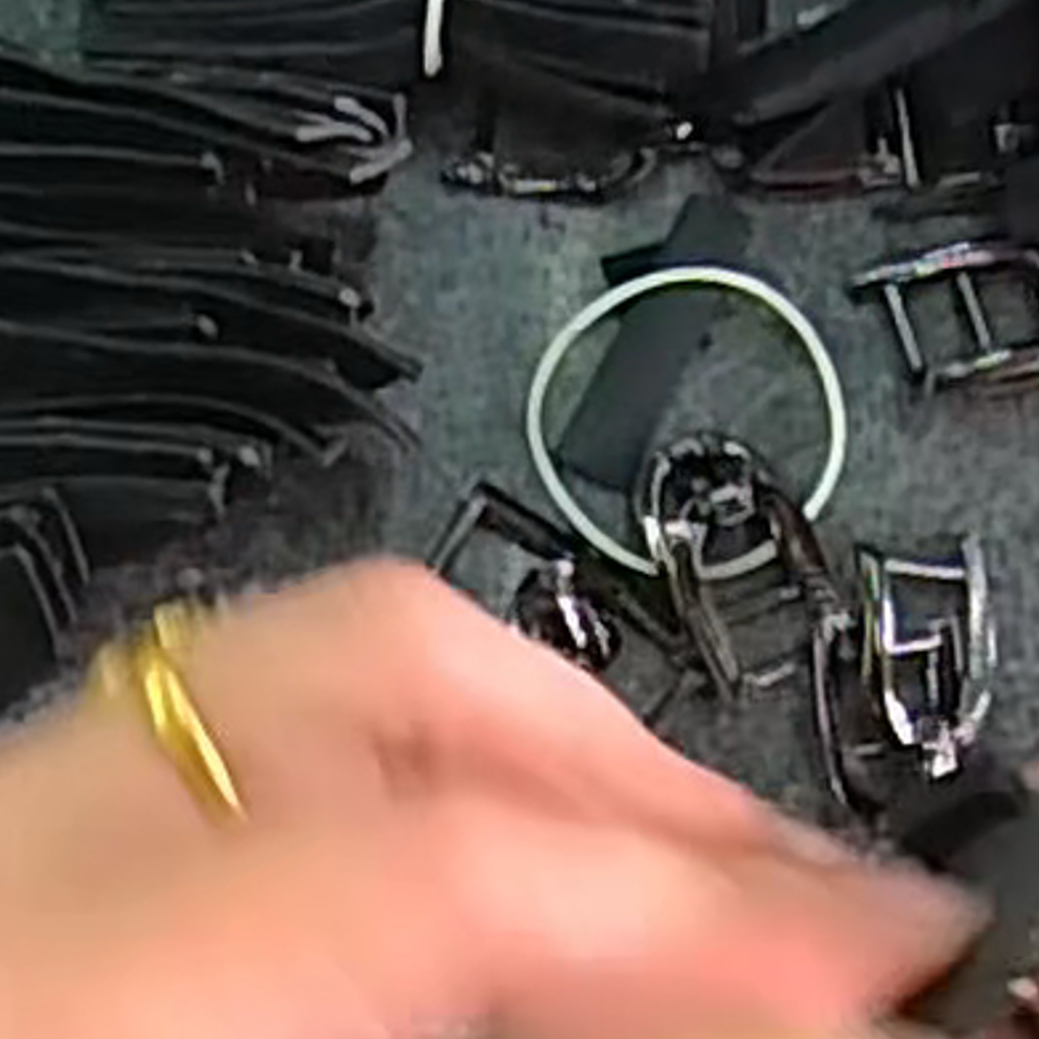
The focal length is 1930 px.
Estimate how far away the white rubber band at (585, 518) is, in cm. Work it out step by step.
Edge pixels: (522, 418), (849, 418)
Real span ≈ 4.8 cm
Apparent span = 849 - 522 = 327 px
Distance = focal length × real span / apparent span = 1930 × 4.8 / 327 = 28.3 cm
